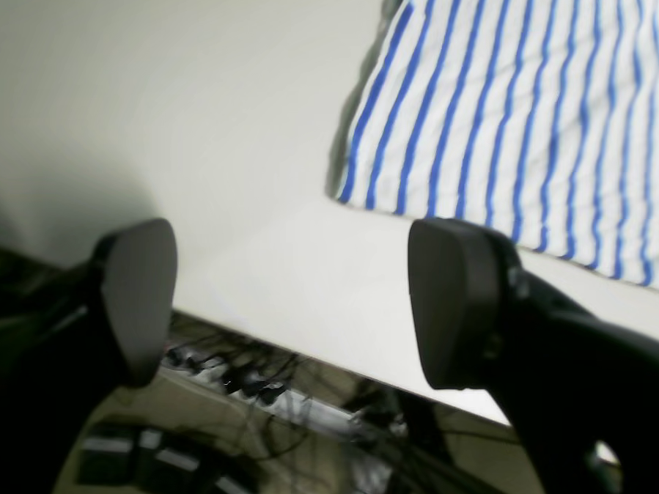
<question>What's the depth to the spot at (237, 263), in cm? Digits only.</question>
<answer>20.0</answer>
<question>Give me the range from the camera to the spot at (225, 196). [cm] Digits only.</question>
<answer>20.8</answer>
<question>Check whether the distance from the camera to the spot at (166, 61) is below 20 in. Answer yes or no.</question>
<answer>Yes</answer>
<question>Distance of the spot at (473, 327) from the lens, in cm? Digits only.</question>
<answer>7.6</answer>
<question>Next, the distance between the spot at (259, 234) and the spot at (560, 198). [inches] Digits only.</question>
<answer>7.1</answer>
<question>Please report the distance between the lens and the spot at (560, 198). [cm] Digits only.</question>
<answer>25.0</answer>
